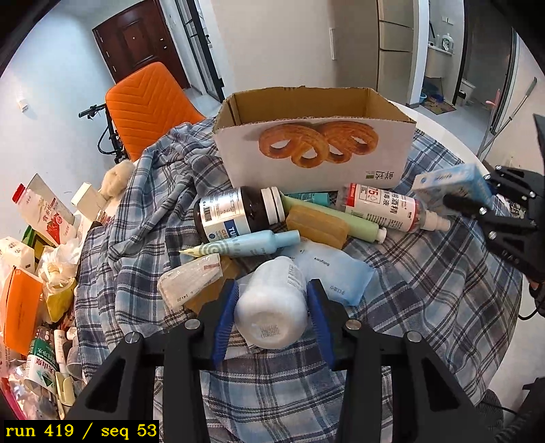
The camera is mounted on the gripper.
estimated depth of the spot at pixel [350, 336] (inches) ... 3
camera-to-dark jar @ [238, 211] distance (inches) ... 8
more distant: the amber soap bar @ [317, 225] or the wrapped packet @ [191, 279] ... amber soap bar
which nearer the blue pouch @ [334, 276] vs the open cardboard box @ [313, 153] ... blue pouch
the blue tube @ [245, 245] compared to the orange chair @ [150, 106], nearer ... blue tube
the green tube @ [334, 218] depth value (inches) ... 8
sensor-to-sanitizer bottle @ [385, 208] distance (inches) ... 7
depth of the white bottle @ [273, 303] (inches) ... 4
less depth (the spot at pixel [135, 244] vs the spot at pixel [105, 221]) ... spot at pixel [135, 244]
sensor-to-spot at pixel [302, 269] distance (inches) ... 7
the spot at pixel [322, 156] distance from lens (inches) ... 8
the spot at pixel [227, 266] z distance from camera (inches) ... 7
